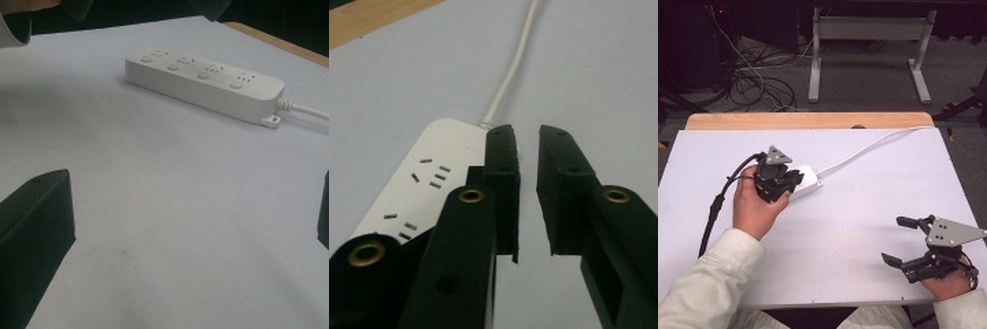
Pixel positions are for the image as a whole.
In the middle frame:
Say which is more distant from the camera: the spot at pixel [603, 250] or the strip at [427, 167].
strip at [427, 167]
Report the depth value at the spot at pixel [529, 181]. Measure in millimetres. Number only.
225
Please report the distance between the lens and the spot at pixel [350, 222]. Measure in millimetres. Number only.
210
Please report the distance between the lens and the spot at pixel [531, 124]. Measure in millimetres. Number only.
255
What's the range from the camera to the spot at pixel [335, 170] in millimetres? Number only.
233
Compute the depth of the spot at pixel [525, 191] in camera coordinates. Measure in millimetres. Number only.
221
